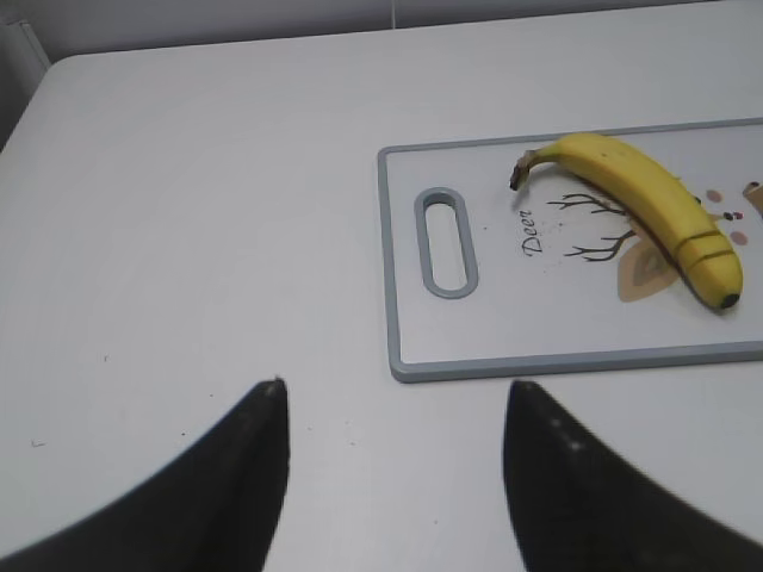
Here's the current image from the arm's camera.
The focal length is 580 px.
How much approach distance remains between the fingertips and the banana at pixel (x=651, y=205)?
304mm more.
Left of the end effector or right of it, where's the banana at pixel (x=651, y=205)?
Right for the banana at pixel (x=651, y=205).
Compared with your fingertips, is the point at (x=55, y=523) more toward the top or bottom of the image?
The point at (x=55, y=523) is closer to the bottom edge than the fingertips.
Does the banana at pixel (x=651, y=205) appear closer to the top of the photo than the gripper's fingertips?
Yes.
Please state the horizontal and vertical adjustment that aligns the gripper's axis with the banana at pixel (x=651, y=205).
It's 184mm right and 32mm down in the gripper's frame.
